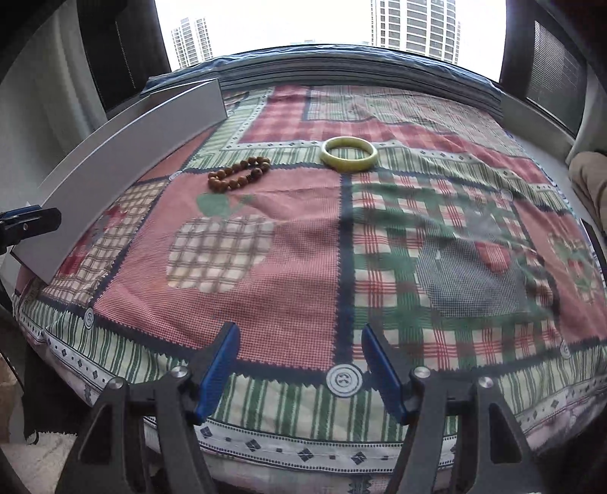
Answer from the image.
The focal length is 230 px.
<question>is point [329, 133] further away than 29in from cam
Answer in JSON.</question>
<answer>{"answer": false}</answer>
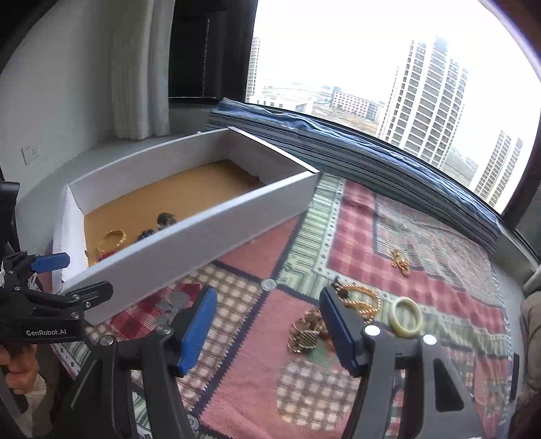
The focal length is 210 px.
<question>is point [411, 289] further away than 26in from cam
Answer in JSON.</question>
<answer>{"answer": false}</answer>
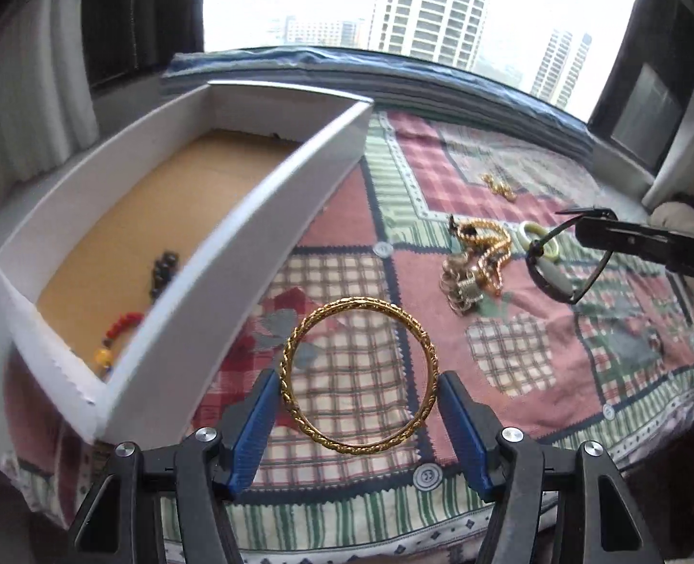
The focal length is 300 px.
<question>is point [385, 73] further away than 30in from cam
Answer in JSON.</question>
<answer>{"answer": false}</answer>
